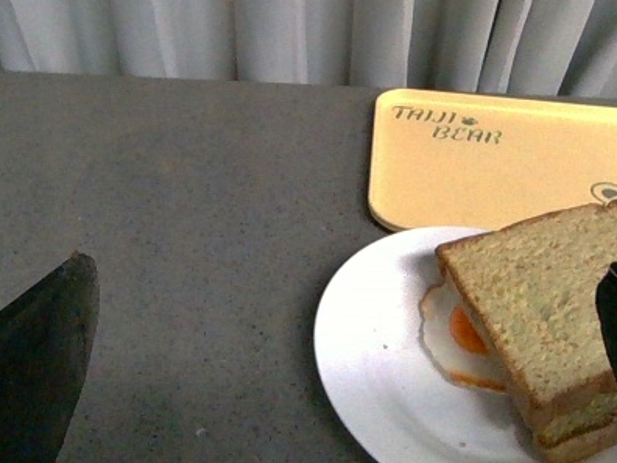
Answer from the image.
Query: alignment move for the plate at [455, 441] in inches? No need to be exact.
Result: right 3, then down 9
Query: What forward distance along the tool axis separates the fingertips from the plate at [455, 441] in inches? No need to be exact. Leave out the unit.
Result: 5
